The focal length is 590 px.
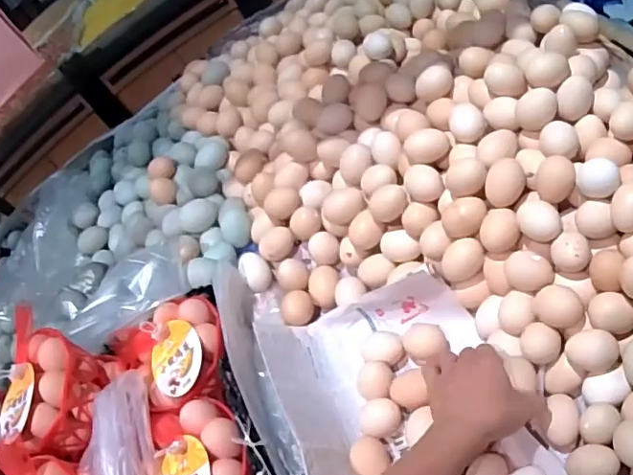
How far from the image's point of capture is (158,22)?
1750 mm

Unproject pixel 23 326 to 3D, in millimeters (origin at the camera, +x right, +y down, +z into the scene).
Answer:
(-387, 92, 690)

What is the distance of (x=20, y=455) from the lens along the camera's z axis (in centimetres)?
54.0

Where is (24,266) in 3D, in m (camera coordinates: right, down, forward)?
(-0.503, 0.025, 0.909)

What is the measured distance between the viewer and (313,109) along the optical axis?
2.762 feet

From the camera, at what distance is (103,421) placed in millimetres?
578

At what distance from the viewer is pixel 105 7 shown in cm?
190.6

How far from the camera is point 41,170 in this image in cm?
192.8

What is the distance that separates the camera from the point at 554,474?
491 millimetres

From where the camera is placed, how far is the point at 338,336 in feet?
2.329

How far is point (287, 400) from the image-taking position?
0.621 meters
